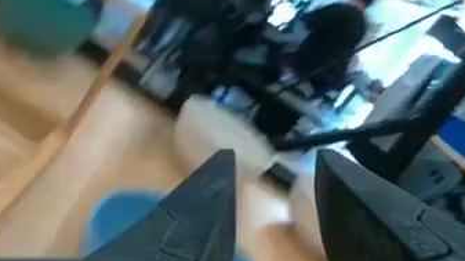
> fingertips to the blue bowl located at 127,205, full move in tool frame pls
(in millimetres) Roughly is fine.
Approximately 95 millimeters left, 141 millimeters down and 200 millimeters forward.
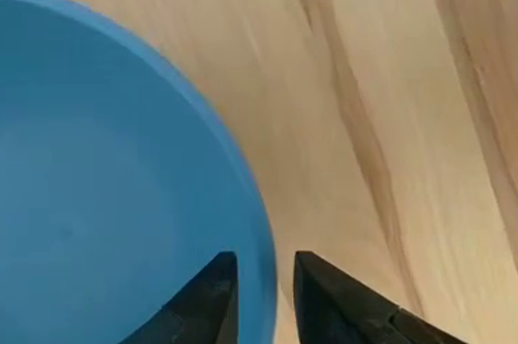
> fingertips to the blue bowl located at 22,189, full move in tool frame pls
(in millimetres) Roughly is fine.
Approximately 84 millimeters left, 5 millimeters up and 54 millimeters forward.
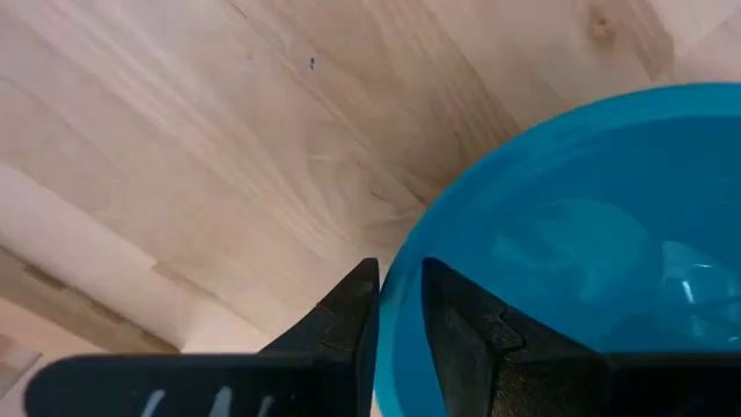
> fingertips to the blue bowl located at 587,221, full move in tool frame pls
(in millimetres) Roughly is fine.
Approximately 64 millimeters right, 8 millimeters up and 24 millimeters forward.
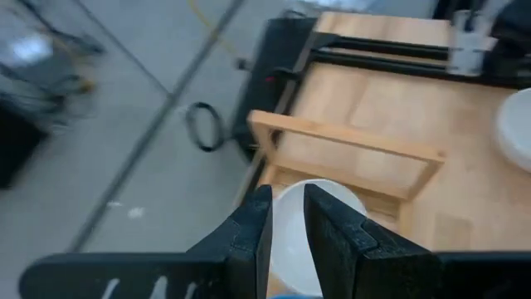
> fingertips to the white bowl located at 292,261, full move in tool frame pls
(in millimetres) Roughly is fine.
Approximately 22 millimeters right, 201 millimeters down and 188 millimeters forward.
